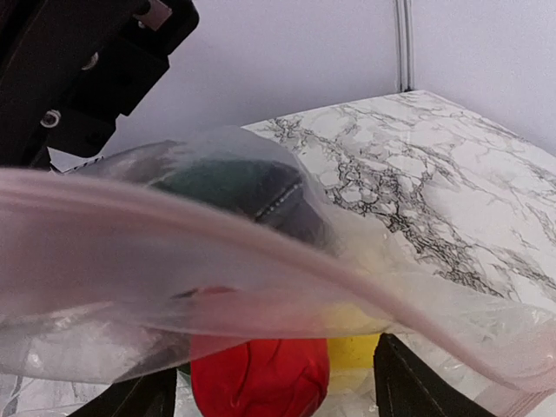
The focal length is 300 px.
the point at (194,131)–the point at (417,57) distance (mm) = 534
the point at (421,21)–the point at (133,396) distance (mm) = 740
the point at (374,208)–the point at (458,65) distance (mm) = 427
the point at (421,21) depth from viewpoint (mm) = 515
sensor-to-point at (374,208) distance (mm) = 292
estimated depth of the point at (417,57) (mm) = 582
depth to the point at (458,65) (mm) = 470
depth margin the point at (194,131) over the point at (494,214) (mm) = 342
